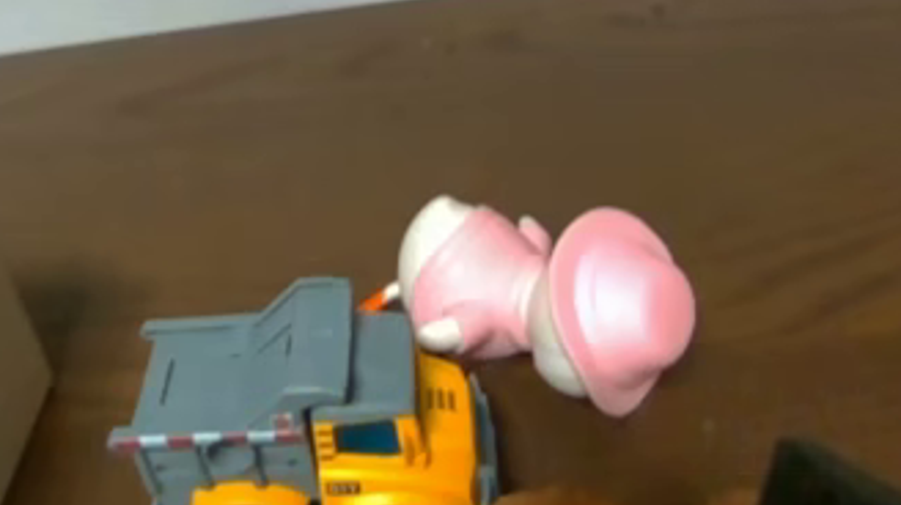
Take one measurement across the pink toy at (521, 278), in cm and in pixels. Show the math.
Real size ≈ 10.1 cm
Edges: (404, 236), (688, 339)
Size in pixels = √((688 - 404)² + (339 - 236)²) = 302 px
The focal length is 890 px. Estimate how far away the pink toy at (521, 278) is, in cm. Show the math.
Distance from the camera = focal length · real size / size in pixels = 890 · 10.1 / 302 = 29.8 cm
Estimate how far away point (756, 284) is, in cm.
33.7
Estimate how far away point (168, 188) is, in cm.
45.3
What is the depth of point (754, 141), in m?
0.414
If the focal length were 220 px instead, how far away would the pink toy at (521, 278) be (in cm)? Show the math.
Distance from the camera = focal length · real size / size in pixels = 220 · 10.1 / 302 = 7.4 cm
